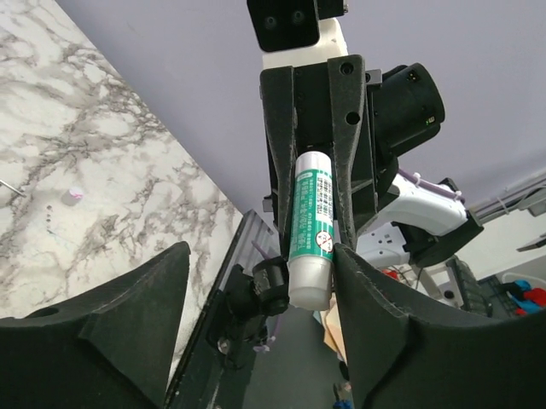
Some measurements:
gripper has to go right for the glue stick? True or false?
True
